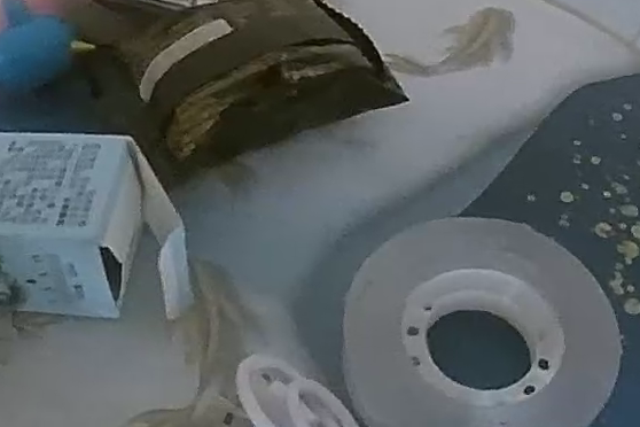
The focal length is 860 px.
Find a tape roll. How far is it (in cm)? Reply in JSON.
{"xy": [429, 272], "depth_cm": 17.7}
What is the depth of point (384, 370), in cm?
16.8
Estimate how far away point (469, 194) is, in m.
0.202
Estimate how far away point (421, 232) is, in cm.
18.1
